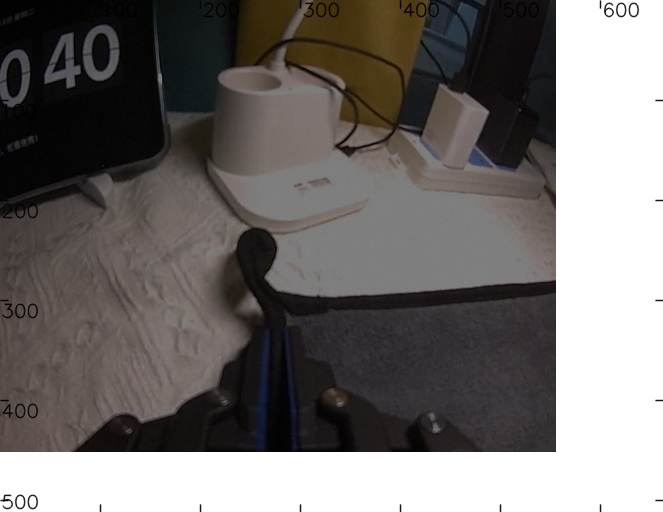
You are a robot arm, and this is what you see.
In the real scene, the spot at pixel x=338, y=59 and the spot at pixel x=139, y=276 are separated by 0.210 metres, point to point.
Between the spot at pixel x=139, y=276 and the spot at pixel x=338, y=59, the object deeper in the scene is the spot at pixel x=338, y=59.
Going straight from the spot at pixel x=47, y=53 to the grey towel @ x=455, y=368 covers 0.307 metres.
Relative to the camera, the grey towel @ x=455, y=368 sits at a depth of 0.115 metres.
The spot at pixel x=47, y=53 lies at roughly 0.150 metres from the camera.
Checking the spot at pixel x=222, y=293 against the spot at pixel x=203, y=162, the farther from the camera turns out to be the spot at pixel x=203, y=162.
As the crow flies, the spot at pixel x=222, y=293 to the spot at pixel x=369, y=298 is 0.070 metres.
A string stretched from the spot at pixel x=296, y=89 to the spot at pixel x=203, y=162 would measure 0.089 metres.
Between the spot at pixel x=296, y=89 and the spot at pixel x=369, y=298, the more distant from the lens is the spot at pixel x=296, y=89.
